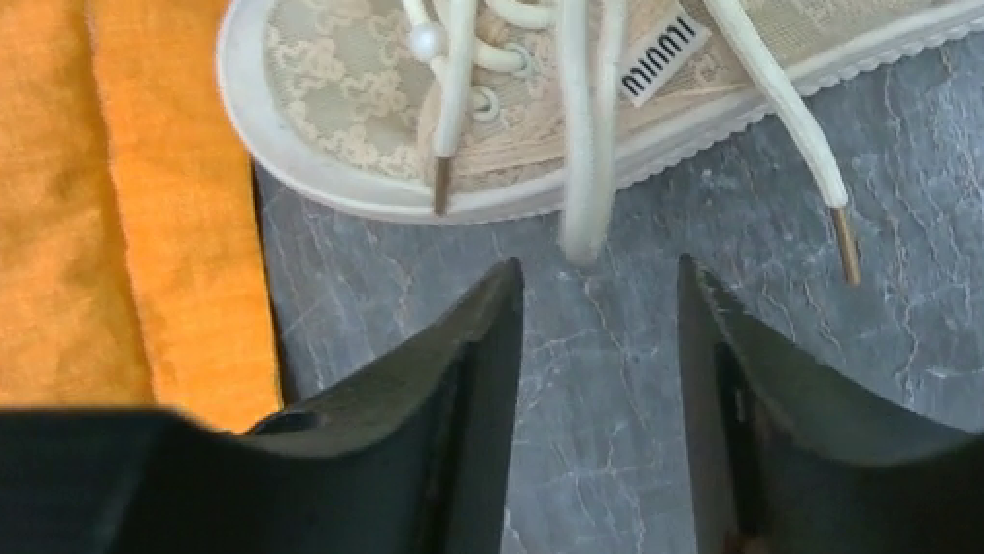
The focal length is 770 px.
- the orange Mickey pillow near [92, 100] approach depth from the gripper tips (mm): 101
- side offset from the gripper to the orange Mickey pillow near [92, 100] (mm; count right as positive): -170
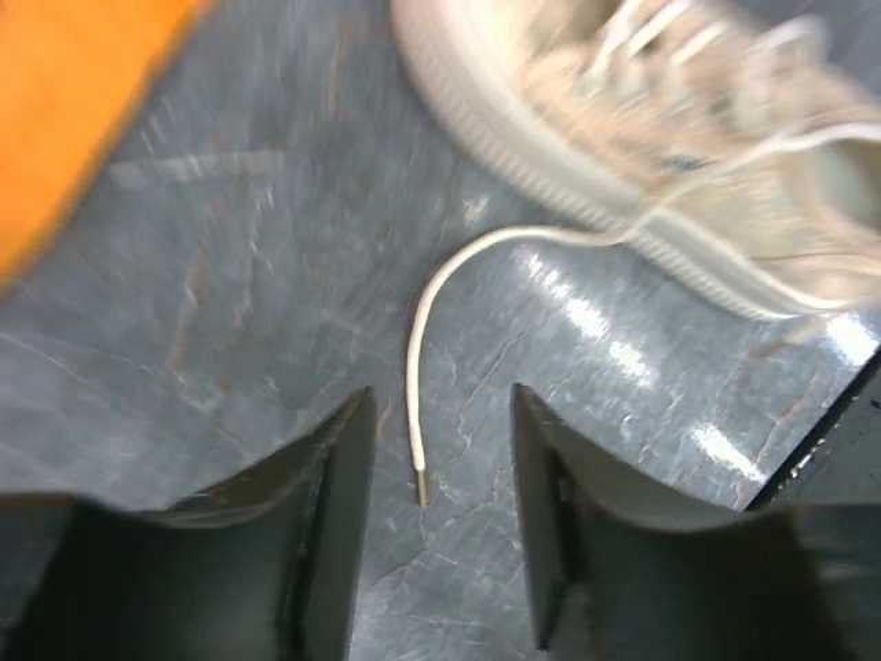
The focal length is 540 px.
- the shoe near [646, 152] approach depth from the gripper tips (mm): 100
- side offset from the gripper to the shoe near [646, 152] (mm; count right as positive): 76
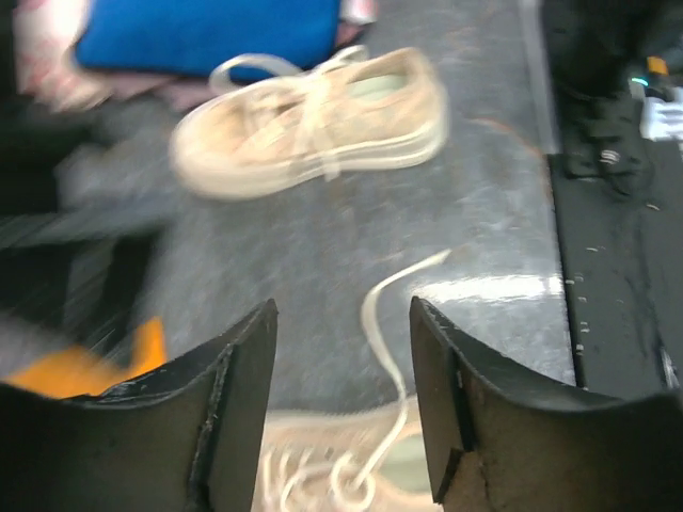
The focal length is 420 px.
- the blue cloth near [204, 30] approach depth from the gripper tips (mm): 338
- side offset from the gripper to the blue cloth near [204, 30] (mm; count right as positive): -134
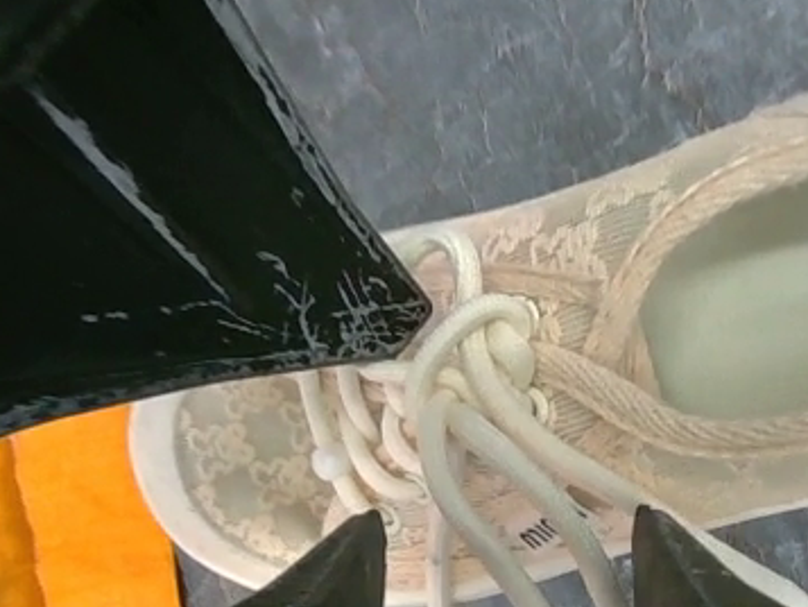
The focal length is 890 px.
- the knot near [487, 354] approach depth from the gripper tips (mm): 25
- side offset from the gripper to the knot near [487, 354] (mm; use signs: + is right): -3
